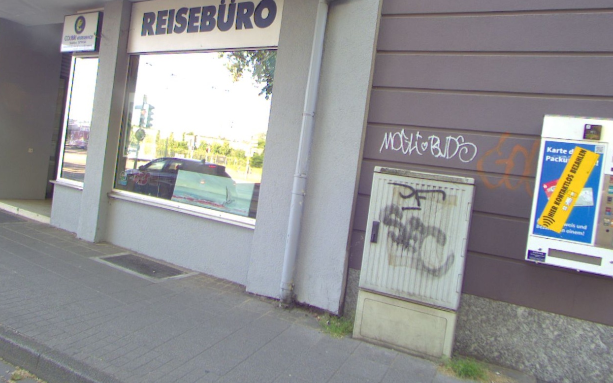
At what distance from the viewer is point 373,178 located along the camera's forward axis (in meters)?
4.39

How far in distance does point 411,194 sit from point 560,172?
1017 millimetres

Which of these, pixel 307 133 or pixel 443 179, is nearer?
pixel 443 179

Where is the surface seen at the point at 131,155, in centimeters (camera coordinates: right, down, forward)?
(-230, -46, 620)

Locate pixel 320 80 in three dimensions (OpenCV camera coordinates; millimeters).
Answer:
(126, -1005, 4565)

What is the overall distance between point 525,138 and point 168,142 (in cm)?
639

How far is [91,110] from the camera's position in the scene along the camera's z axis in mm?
6657

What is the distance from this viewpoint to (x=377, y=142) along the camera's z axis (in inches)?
173

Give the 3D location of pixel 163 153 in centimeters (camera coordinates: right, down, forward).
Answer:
(-259, -65, 857)

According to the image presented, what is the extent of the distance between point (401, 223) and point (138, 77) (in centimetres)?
415

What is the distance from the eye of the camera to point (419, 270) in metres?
3.93

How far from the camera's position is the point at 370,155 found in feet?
14.4

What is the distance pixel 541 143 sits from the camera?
3961 mm

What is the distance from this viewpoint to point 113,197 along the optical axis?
20.3ft

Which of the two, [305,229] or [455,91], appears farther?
[305,229]

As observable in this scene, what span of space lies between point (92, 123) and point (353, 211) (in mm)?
3993

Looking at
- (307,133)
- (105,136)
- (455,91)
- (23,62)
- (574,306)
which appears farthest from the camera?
(23,62)

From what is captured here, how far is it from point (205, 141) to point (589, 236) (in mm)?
7897

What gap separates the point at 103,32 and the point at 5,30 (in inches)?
118

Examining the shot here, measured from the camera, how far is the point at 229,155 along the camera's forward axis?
32.2 feet

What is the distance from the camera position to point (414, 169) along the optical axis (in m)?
4.27

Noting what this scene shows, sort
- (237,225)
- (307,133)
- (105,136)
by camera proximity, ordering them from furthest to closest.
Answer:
1. (105,136)
2. (237,225)
3. (307,133)

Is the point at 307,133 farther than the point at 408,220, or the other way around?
the point at 307,133
